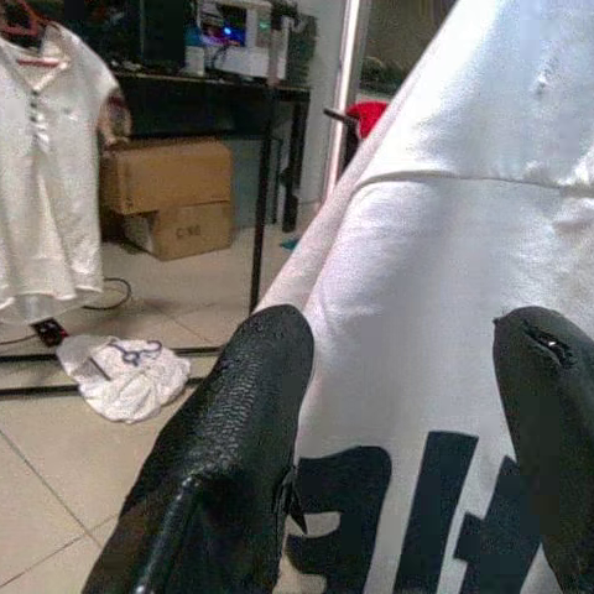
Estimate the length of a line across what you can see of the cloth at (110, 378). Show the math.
Real span ≈ 28.6 cm
Edge pixels: (70, 375), (183, 385)
Span in the image = √((183 - 70)² + (385 - 375)²) = 113 px
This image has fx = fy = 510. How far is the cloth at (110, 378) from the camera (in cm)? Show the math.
Distance = focal length · real span / span in the image = 510 · 28.6 / 113 = 129.1 cm
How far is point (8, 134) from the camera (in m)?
0.985
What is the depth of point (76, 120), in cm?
107.7
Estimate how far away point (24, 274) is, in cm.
108.7
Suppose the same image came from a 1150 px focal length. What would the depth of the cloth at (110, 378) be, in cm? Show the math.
Distance = focal length · real span / span in the image = 1150 · 28.6 / 113 = 291.1 cm
